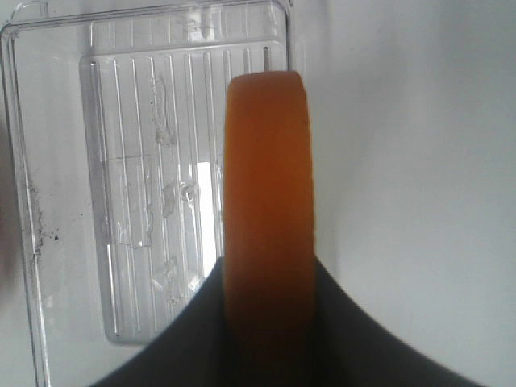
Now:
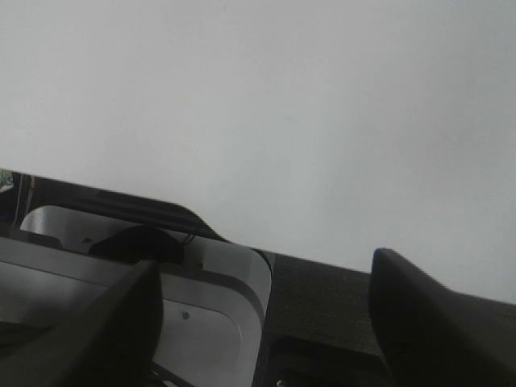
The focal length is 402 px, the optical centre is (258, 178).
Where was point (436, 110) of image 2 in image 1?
out of view
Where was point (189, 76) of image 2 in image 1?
out of view
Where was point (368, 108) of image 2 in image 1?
out of view
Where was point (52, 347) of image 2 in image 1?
on the gripper
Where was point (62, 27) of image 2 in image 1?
out of view
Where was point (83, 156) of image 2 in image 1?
out of view
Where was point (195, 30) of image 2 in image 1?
out of view
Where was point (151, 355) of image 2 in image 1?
on the gripper
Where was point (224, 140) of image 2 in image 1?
out of view
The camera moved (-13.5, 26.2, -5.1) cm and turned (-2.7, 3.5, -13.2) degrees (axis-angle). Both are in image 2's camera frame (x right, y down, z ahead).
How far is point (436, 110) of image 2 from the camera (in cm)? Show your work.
In image 1: out of view, so can't triangulate
Depth ~ 29.9 cm
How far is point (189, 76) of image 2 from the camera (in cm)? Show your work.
In image 1: out of view, so can't triangulate
Depth ~ 32.0 cm
